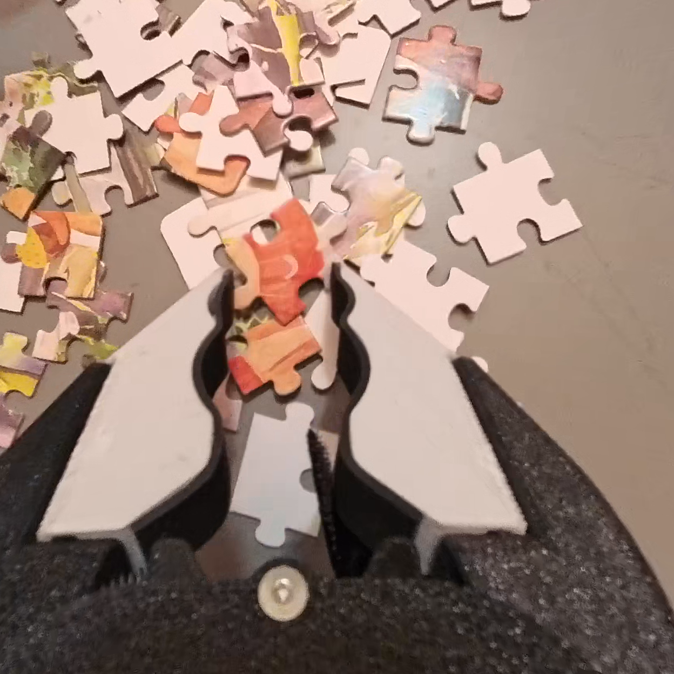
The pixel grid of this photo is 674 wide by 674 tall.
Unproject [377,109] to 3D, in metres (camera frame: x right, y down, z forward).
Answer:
(0.015, -0.089, 0.166)

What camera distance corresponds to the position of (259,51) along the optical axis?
0.16 metres

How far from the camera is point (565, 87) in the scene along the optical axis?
16.7cm

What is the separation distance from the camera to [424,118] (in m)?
0.16

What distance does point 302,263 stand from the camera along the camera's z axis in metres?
0.16

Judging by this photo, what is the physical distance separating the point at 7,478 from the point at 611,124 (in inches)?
8.15

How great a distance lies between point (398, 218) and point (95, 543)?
5.37 inches

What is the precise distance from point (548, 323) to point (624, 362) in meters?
0.03

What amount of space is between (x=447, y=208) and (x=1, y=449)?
188 mm

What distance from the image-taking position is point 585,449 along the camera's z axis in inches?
6.11

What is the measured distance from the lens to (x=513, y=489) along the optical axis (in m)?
0.07

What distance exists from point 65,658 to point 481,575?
5.0cm

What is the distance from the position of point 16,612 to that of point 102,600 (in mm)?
12

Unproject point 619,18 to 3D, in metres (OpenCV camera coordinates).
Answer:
(0.104, -0.120, 0.169)

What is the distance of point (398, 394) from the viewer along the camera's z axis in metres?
0.09

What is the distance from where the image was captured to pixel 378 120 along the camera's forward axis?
6.50 inches

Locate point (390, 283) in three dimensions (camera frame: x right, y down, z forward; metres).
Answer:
(0.018, -0.020, 0.158)

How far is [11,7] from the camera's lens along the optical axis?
0.17 m
